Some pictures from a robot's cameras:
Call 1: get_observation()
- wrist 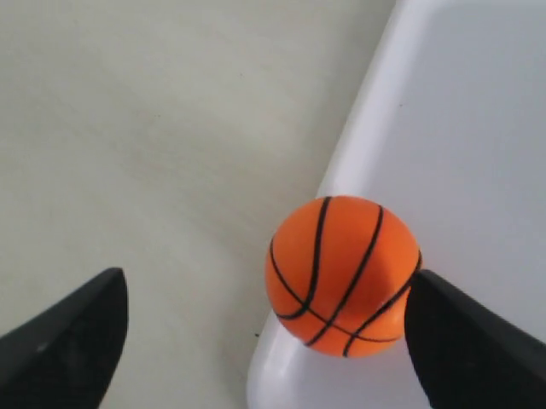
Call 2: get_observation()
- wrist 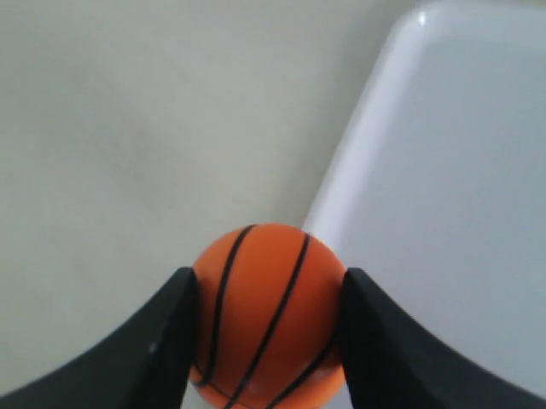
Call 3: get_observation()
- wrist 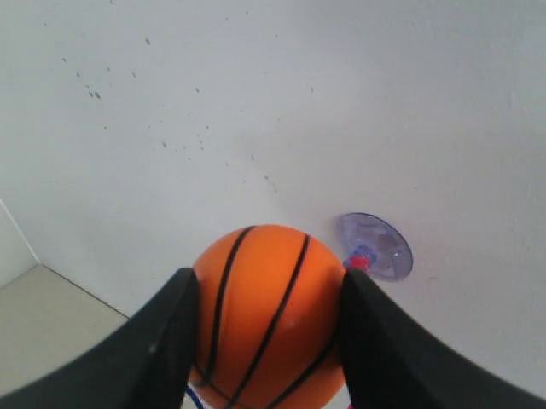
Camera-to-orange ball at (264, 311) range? 107 mm
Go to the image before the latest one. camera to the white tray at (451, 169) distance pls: 208 mm
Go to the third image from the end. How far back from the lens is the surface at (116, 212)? 249 mm
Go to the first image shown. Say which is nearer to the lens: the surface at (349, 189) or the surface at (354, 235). The surface at (354, 235)
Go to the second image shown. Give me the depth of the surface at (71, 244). 265 mm
